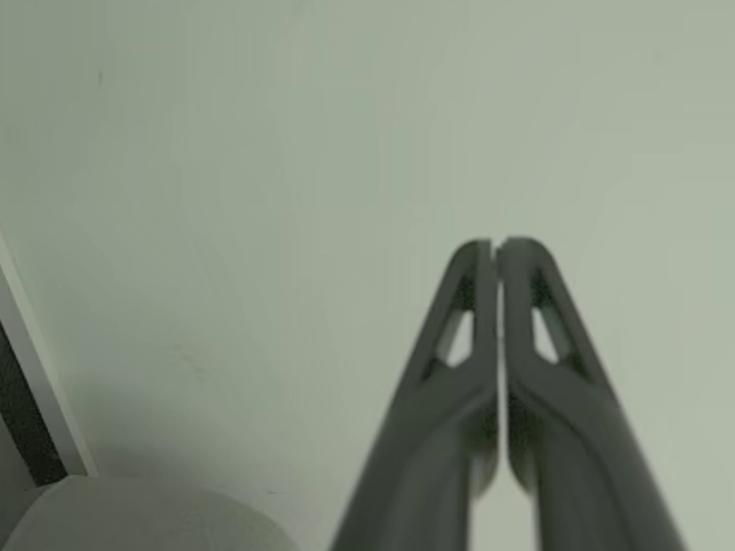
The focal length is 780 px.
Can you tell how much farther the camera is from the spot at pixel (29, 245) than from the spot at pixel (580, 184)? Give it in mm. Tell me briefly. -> Around 122 mm deeper.
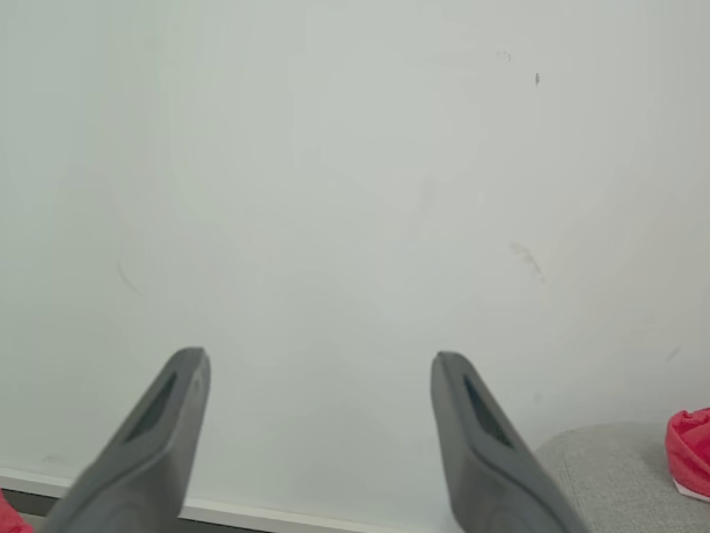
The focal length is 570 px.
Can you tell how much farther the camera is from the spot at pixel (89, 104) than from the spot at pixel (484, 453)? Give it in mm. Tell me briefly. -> Around 491 mm deeper.
